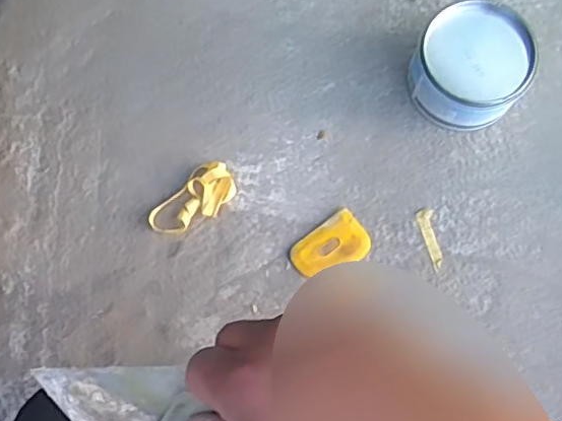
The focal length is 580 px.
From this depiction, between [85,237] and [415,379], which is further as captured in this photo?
[85,237]

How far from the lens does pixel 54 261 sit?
30.56 inches

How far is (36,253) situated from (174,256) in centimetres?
18.3

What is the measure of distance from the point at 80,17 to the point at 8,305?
41.7 centimetres

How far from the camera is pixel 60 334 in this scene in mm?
754

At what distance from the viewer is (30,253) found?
777 mm

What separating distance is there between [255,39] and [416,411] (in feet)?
2.294

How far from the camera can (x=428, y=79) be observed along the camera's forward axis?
2.388 ft

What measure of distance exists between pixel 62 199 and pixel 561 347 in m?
0.694

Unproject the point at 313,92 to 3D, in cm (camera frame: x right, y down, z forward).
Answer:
(4.6, -16.7, 81.9)

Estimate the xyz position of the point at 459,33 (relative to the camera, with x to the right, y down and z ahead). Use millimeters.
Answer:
(229, -227, 733)

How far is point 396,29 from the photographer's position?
82.8cm

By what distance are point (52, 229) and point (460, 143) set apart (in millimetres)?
569

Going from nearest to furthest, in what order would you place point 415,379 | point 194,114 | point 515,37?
point 415,379 → point 515,37 → point 194,114

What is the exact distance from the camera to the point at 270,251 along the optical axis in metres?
0.771

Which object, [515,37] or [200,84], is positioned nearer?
[515,37]

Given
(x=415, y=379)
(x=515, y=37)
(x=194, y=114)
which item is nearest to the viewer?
(x=415, y=379)

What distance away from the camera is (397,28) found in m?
0.828

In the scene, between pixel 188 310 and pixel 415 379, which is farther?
pixel 188 310

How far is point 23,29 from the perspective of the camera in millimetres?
844

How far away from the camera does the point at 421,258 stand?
76.4 centimetres

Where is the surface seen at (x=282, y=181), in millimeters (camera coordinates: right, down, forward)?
(2, -40, 792)

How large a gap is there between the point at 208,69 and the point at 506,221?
0.464 meters
